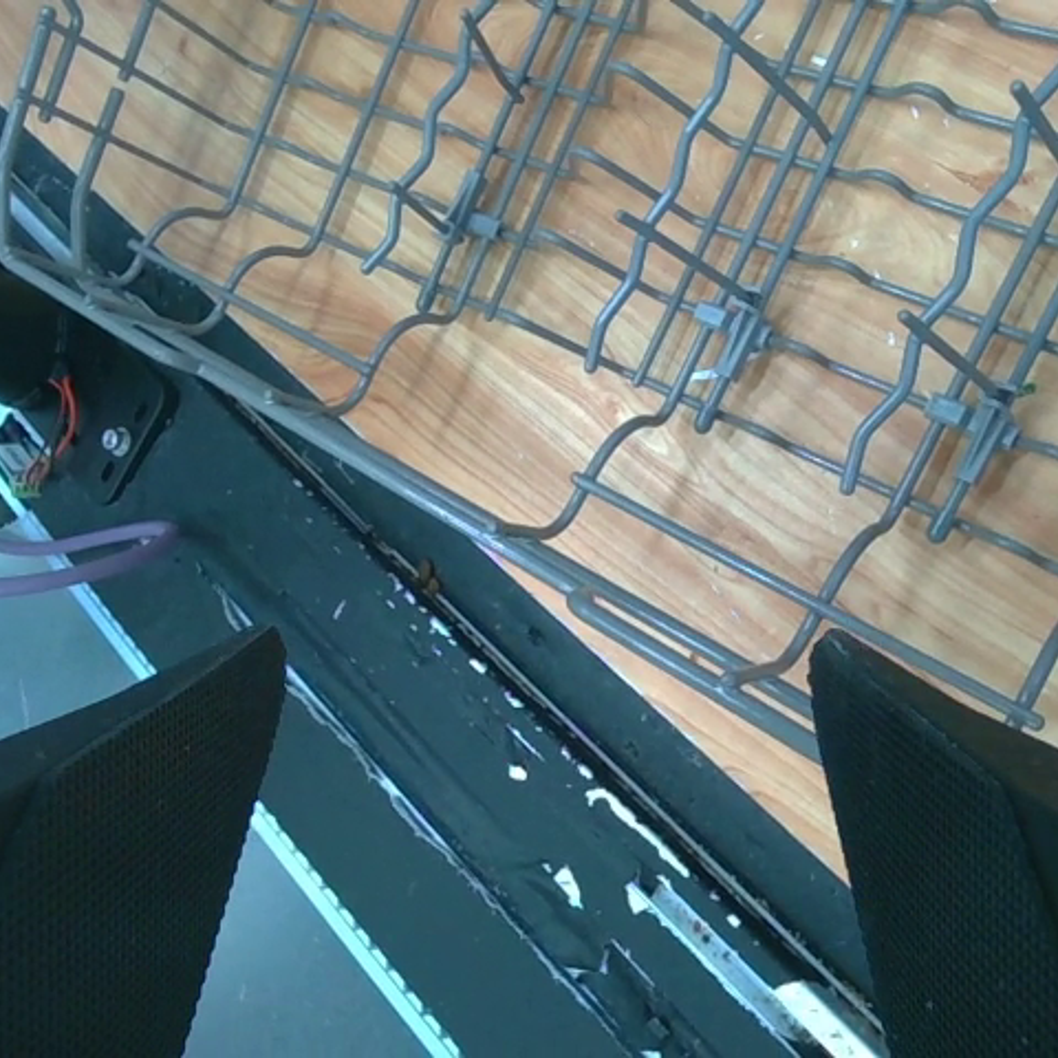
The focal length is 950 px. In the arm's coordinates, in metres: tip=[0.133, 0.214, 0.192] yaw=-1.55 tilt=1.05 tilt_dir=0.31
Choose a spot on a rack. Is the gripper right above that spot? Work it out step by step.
Rack: at (470, 144)
Where the gripper would land: (812, 642)
Offset right in the image ≈ -0.131 m
Offset up in the image ≈ 0.200 m
Image right, in the arm's axes = (cos(yaw), sin(yaw)) = (cos(-1.55), sin(-1.55)) = (0.021, -1.000)
Image up, in the arm's axes = (-sin(yaw), cos(yaw)) = (1.000, 0.021)
Move = offset right × image right + offset up × image up = -0.131 × (0.021, -1.000) + 0.200 × (1.000, 0.021) = (0.197, 0.135) m
Target = tip + move = (0.133, 0.214) + (0.197, 0.135) = (0.330, 0.349) m
Length of the move = √(0.197² + 0.135²) = 0.239 m
Lined up (within 0.02 m)? 0.239 ≥ 0.02, so no
